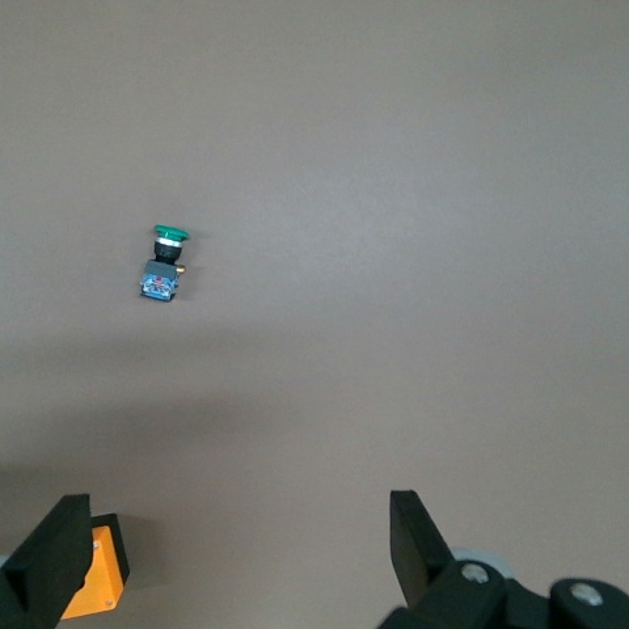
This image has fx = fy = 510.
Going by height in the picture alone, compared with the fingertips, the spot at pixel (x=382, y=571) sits lower.
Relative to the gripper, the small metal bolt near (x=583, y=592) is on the right.
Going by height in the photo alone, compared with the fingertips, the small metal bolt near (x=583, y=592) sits lower.
